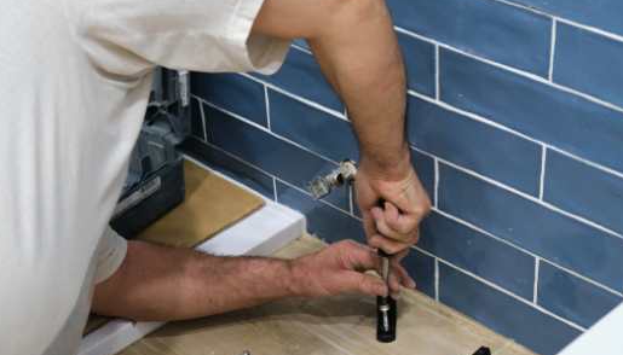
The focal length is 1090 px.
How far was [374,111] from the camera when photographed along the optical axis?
1100mm

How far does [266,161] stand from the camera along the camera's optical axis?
5.36 ft

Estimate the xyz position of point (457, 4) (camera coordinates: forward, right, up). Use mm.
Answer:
(1194, 162, 192)

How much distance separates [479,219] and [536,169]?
5.4 inches

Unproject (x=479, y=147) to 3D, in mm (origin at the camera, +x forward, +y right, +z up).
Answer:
(1277, 199, 35)

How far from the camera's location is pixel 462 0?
1.19 meters

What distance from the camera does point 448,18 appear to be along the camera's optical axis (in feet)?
3.99

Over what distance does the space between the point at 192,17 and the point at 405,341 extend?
2.02 feet

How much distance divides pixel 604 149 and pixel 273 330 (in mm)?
538

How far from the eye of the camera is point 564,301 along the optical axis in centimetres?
130

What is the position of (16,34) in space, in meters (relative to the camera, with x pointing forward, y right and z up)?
(0.95, -0.25, 0.12)

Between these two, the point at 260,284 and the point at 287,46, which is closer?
the point at 287,46

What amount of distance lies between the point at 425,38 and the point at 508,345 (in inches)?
16.7

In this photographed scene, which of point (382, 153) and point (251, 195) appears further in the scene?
point (251, 195)

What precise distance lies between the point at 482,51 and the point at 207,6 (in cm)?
37

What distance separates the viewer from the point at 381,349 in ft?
4.63

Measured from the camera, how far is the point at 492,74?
121cm

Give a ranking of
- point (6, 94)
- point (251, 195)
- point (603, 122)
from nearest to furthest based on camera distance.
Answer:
point (6, 94) → point (603, 122) → point (251, 195)

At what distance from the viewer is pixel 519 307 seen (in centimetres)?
136

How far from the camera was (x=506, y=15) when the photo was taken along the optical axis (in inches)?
45.3

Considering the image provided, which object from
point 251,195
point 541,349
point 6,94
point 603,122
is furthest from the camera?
point 251,195

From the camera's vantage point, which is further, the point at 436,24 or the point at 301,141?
the point at 301,141

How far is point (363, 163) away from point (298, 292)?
0.96ft
